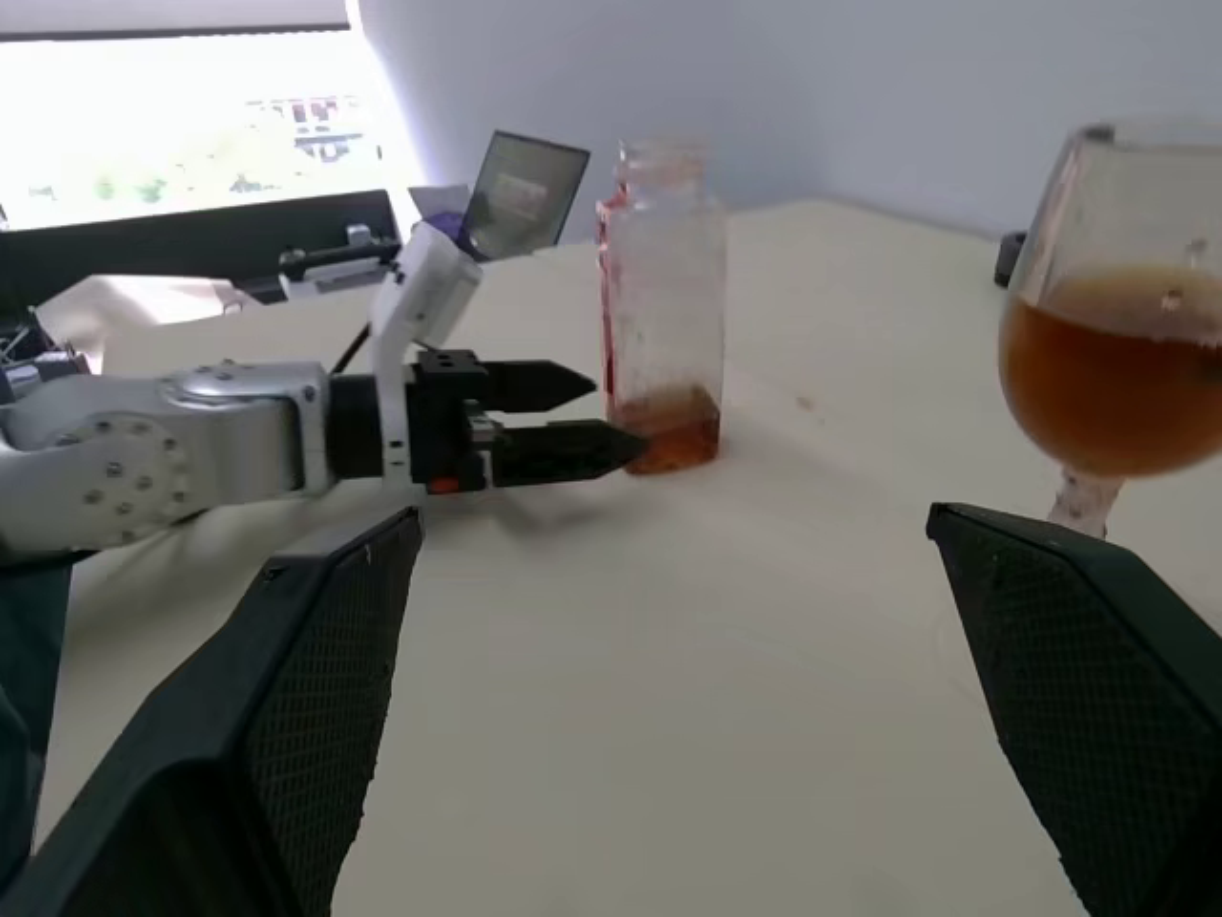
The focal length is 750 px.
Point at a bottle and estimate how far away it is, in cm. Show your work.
Position in the image: (663, 224)
Endpoints: (661, 140), (661, 470)
Size in pixels = 470 - 140 = 330 px
Physical size ~ 16.3 cm
Distance from the camera = focal length * physical size / size in pixels = 750 * 16.3 / 330 = 37.0 cm
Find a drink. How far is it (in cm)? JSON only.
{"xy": [680, 421], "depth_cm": 39.0}
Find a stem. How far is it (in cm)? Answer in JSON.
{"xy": [1083, 501], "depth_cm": 22.3}
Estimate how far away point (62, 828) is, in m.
0.05
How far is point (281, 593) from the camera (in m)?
0.07
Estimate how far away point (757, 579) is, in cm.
33.2
